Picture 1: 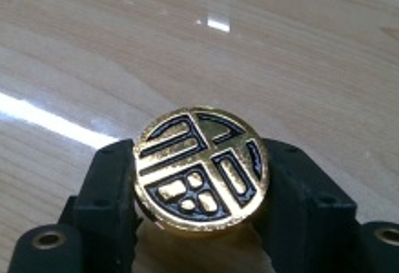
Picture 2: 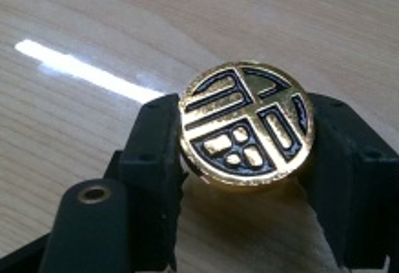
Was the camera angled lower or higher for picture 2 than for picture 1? lower
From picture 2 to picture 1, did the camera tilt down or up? up
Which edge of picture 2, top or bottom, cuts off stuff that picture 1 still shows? top
